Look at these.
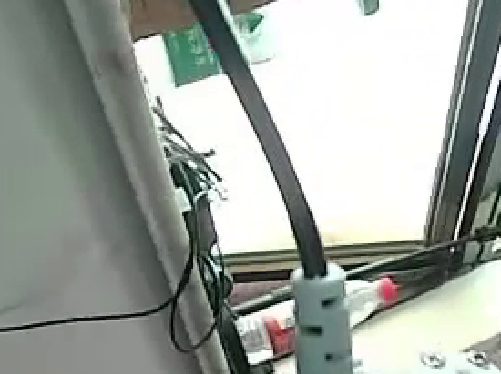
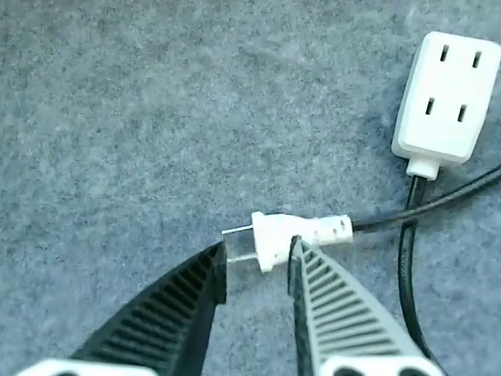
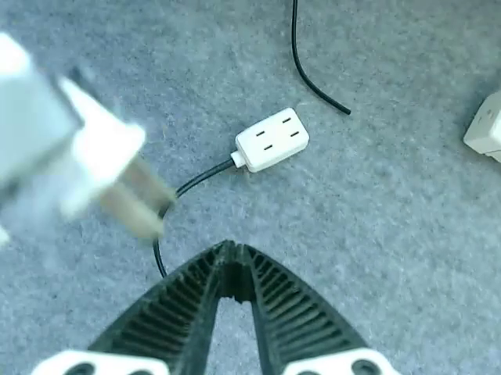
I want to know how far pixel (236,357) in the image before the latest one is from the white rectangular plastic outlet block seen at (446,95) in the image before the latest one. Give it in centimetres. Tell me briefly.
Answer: Around 13.7 cm, point to point.
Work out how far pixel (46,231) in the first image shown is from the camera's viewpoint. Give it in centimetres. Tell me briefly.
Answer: Depth: 71.1 cm.
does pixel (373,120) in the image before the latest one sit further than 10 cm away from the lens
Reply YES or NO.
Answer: YES
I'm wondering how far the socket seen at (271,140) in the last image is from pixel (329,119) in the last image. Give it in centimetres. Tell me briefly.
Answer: 6.0 cm
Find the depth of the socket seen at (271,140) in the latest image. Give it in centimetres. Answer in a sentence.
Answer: The depth is 25.3 cm.
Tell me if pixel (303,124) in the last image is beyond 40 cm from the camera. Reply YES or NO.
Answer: NO
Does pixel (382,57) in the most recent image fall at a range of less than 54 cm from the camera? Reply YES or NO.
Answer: YES
